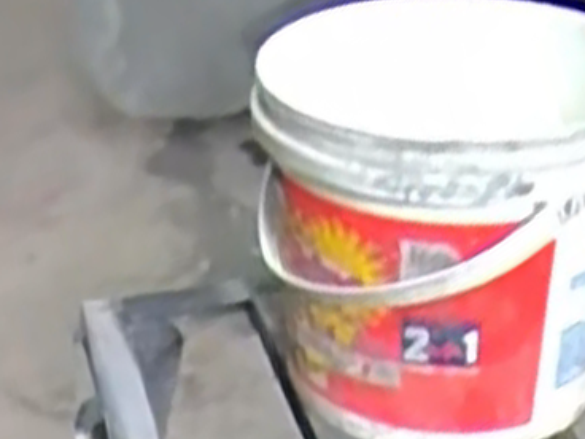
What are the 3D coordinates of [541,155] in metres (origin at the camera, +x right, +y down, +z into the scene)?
(0.109, -0.028, 0.560)

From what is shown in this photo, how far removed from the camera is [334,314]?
0.619 m

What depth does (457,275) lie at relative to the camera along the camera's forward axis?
58.1 cm

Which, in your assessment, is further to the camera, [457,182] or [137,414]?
[137,414]

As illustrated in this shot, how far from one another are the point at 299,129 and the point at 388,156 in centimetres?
4.7

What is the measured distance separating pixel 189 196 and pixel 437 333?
107.5cm

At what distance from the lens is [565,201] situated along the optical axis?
56.7 centimetres

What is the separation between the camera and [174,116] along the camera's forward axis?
1.754 metres

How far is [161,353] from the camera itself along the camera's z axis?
2.532 ft

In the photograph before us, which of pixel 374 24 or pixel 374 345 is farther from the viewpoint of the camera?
pixel 374 24

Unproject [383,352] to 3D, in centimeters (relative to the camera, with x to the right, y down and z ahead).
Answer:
(4.5, 6.5, 62.1)

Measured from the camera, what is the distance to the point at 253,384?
132.7cm

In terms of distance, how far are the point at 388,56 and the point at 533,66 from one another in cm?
9.1

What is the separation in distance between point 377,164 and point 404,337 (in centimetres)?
9.4

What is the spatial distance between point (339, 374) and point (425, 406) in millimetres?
46

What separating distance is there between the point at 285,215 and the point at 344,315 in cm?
5.9

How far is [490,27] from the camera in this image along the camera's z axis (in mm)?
741

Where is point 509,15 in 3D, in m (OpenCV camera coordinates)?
(0.125, -0.118, 0.739)

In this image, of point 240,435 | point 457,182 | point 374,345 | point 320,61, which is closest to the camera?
point 457,182

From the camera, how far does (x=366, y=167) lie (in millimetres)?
567

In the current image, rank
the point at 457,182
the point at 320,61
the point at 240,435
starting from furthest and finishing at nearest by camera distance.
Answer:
the point at 240,435 > the point at 320,61 > the point at 457,182

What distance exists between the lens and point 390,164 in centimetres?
56.3

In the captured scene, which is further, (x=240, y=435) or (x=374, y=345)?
(x=240, y=435)
